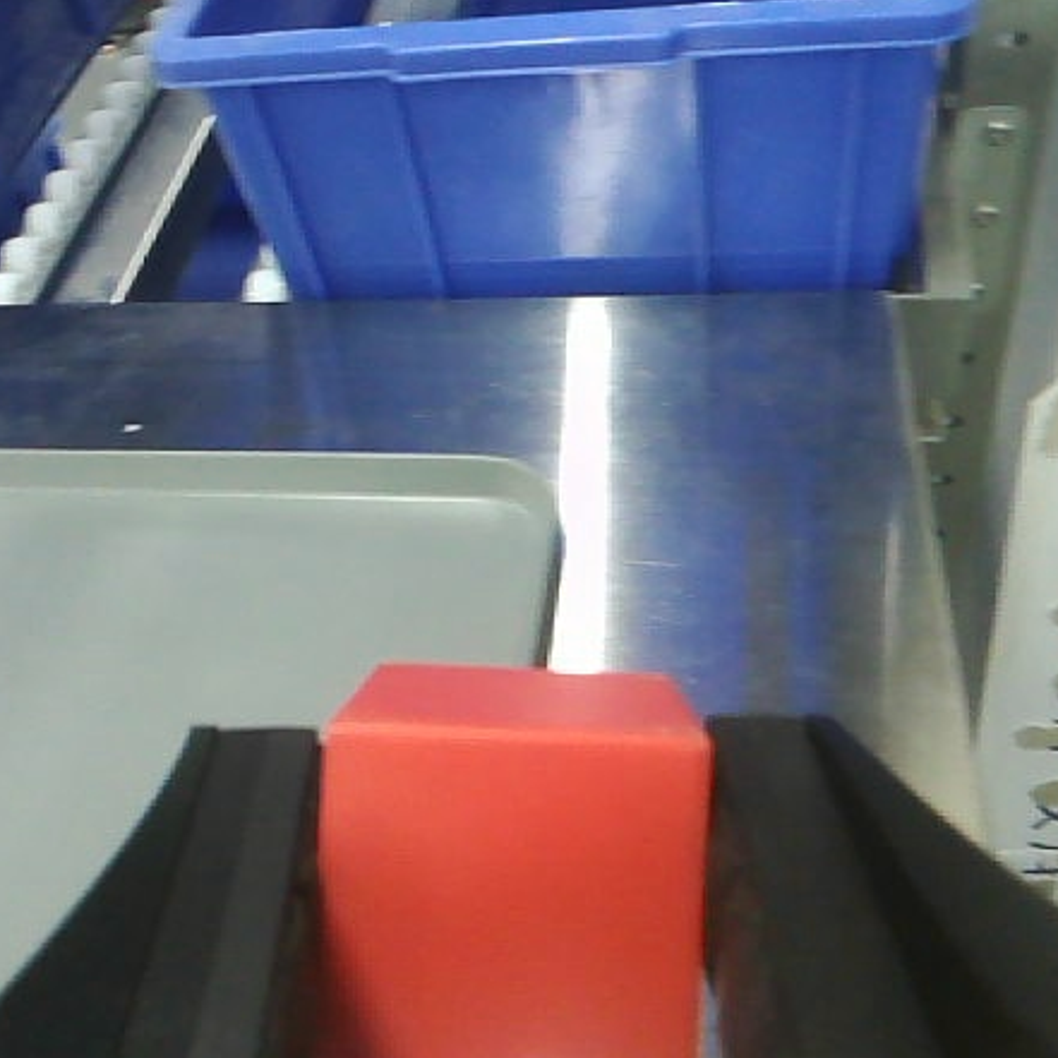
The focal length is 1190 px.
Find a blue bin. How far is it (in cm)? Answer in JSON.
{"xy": [639, 118], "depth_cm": 51.7}
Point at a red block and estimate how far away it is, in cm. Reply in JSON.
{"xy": [512, 843], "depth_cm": 10.1}
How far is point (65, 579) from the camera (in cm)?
47.9
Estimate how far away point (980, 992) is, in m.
0.073
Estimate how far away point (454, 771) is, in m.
0.100
